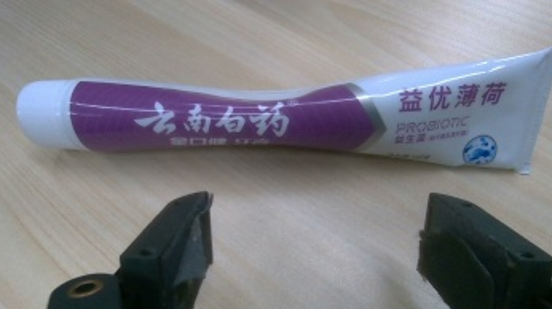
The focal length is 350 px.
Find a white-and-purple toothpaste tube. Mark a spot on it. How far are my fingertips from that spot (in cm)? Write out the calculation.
Where the fingertips would meet: pixel (312, 217), depth ≈ 11.2 cm
White-and-purple toothpaste tube: pixel (453, 115), depth ≈ 12.1 cm
Forward = object depth − fingertip depth = 12.1 − 11.2 = 0.9 cm
Right of the fingertips ≈ 5.1 cm
Down from the fingertips ≈ -3.5 cm
Total distance = √(forward² + right² + down²) = √(0.9² + 5.1² + (-3.5)²) = 6.3 cm
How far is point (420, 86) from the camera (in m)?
0.116
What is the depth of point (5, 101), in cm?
16.6
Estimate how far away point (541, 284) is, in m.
0.064
